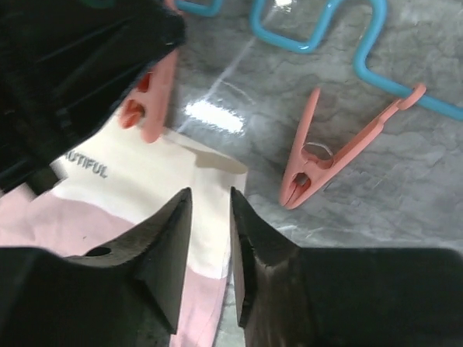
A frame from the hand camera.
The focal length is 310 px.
- As a diptych made by cutting this image in two, which panel shows the orange-pink clip at (x=308, y=172), right or left?
- Right
- Which half of the photo could be discarded by mistake without losing the orange-pink clip at (x=308, y=172), right or left?
- Left
